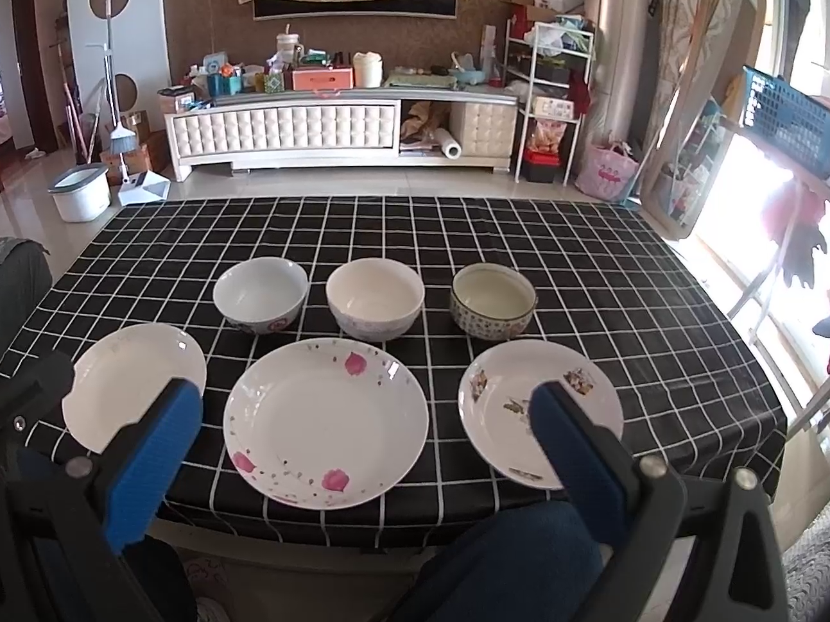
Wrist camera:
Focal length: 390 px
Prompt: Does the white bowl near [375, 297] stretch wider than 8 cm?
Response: yes

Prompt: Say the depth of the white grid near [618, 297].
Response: The white grid near [618, 297] sits about 51 cm away.

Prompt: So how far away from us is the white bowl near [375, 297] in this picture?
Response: Maybe 48 cm.

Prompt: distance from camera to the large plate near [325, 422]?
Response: I'd estimate 36 cm.

